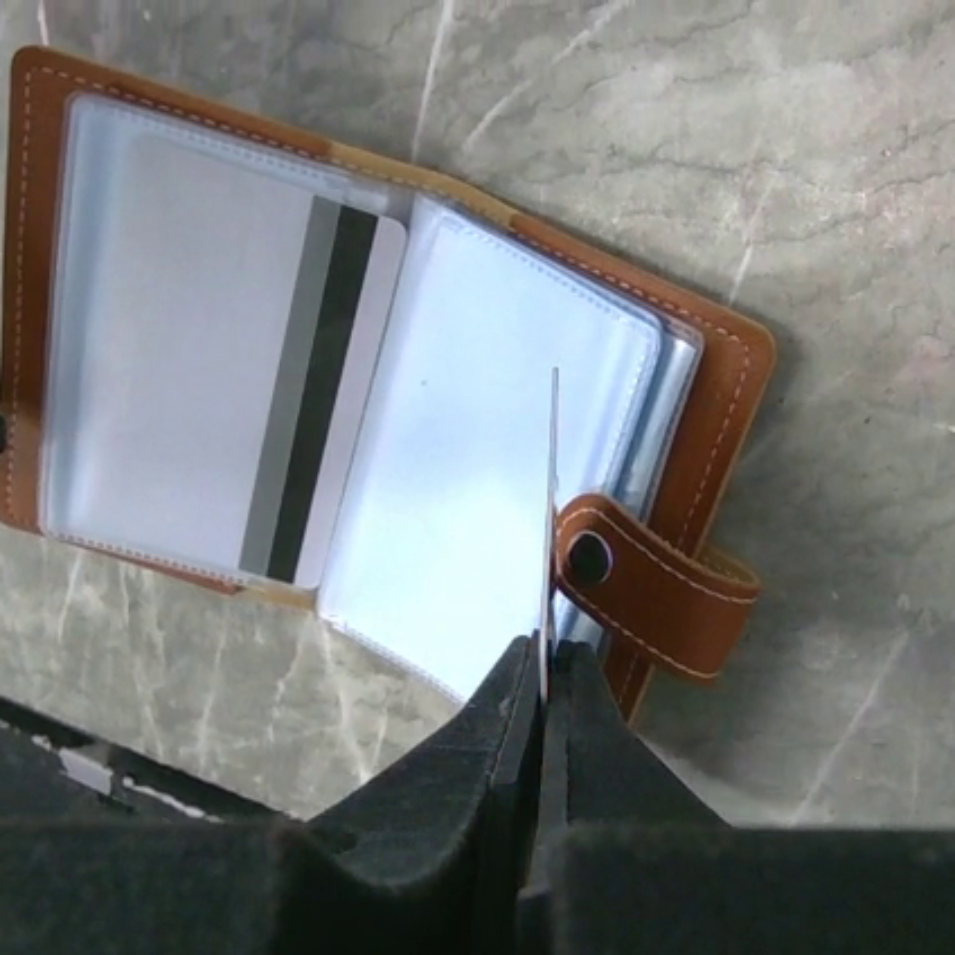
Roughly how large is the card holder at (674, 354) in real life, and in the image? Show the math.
Physical size ≈ 14.5 cm
Opposite edges: (5, 267), (708, 528)
Size in pixels = √((708 - 5)² + (528 - 267)²) = 750 px
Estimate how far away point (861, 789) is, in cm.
17.6
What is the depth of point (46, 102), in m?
0.176
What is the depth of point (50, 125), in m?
0.178
